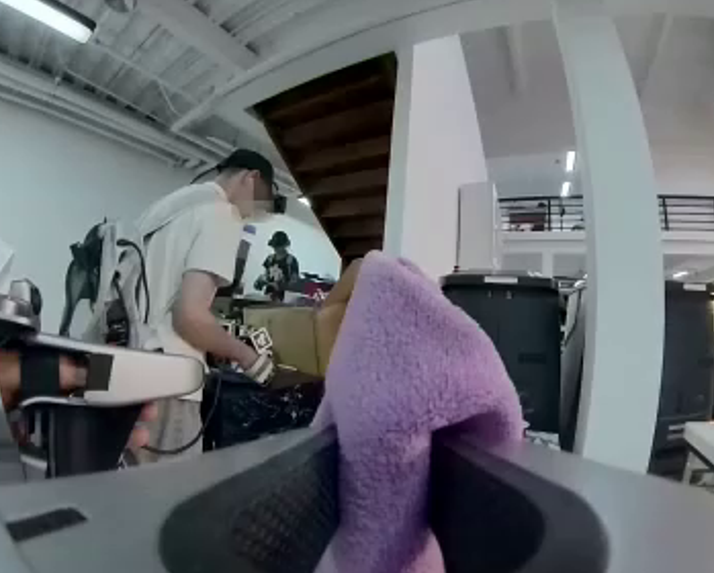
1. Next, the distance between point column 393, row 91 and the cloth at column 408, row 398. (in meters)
~2.295 meters
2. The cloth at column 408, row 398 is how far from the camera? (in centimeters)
~9.5 centimeters
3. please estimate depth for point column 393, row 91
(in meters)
~1.905 meters
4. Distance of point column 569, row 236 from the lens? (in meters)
~4.767 meters
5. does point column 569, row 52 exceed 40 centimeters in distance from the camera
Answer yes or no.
yes
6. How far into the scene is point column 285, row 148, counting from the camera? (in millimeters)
~2569 millimeters
